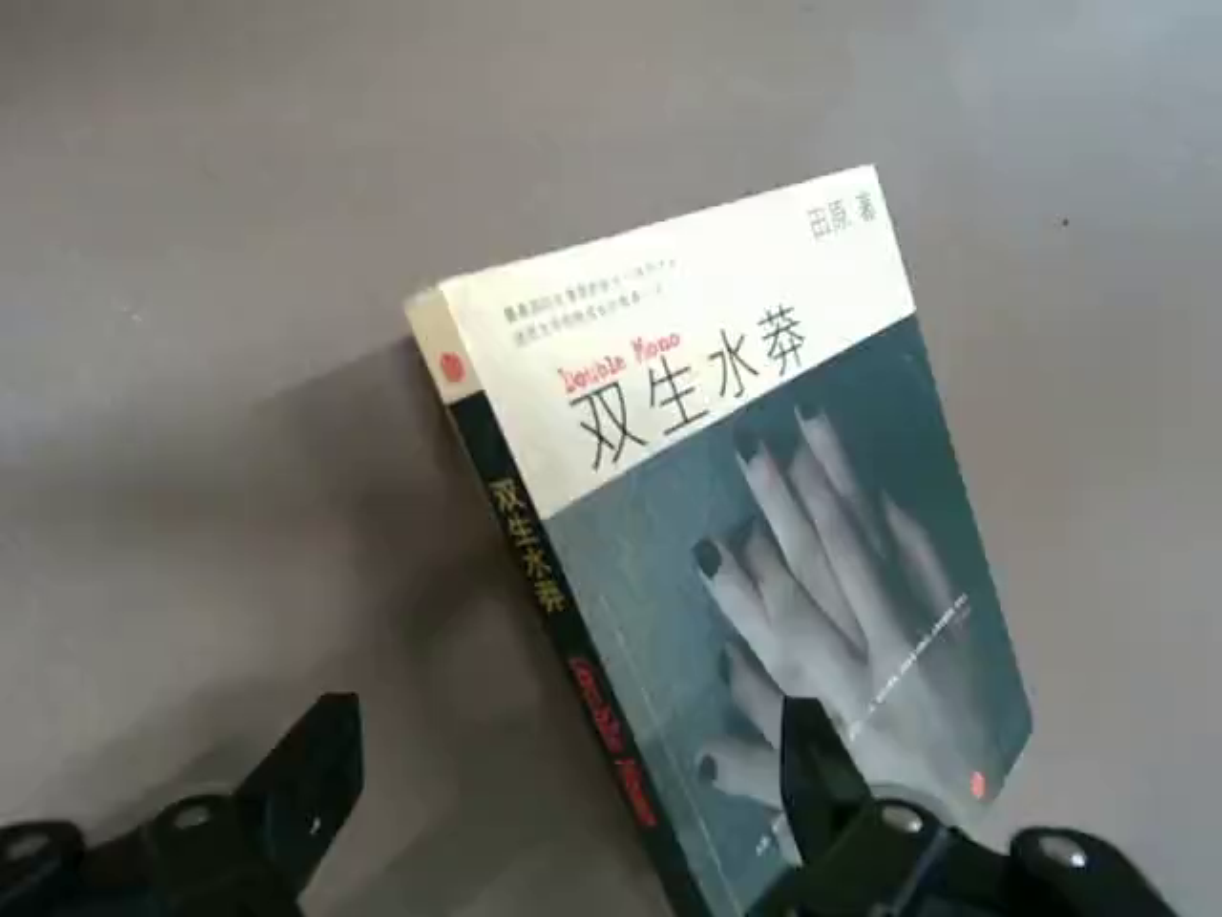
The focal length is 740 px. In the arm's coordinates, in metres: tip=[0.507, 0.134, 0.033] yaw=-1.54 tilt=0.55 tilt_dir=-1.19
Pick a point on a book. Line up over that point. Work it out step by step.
Book: at (694, 402)
Where the gripper would land: (575, 709)
Gap right in the picture ≈ 0.033 m
Gap up in the picture ≈ 0.068 m
Picture right, in the arm's axes = (cos(yaw), sin(yaw)) = (cos(-1.54), sin(-1.54)) = (0.031, -1.000)
Picture up, in the arm's axes = (-sin(yaw), cos(yaw)) = (1.000, 0.031)
Move = gap right × picture right + gap up × picture up = 0.033 × (0.031, -1.000) + 0.068 × (1.000, 0.031) = (0.069, -0.031) m
Target = tip + move = (0.507, 0.134) + (0.069, -0.031) = (0.576, 0.103) m
Distance to move = √(0.069² + (-0.031)²) = 0.076 m
Lined up to begin with (within 0.02 m)? 0.076 ≥ 0.02, so no
